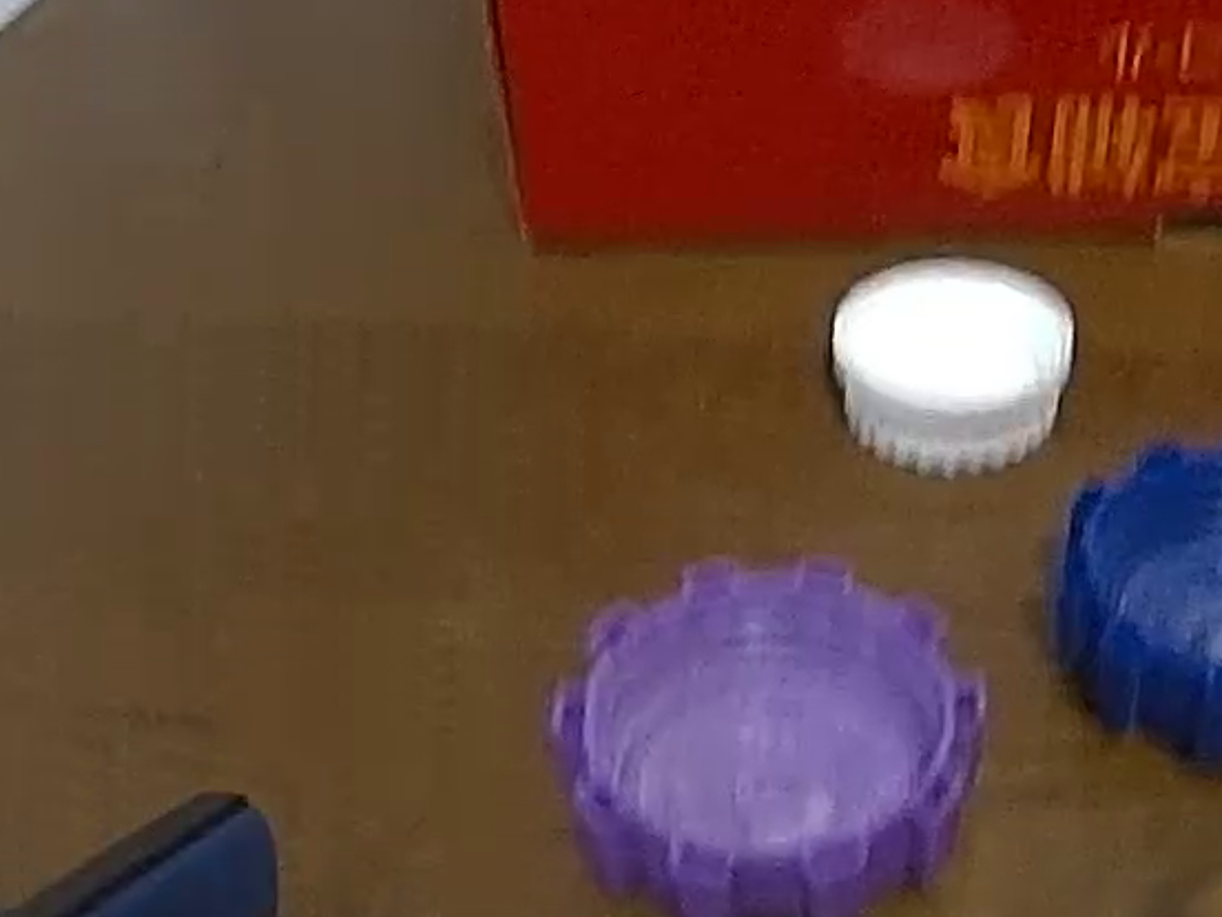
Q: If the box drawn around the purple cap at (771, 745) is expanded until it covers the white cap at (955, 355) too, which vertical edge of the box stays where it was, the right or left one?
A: Left
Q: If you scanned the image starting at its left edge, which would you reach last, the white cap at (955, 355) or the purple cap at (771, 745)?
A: The white cap
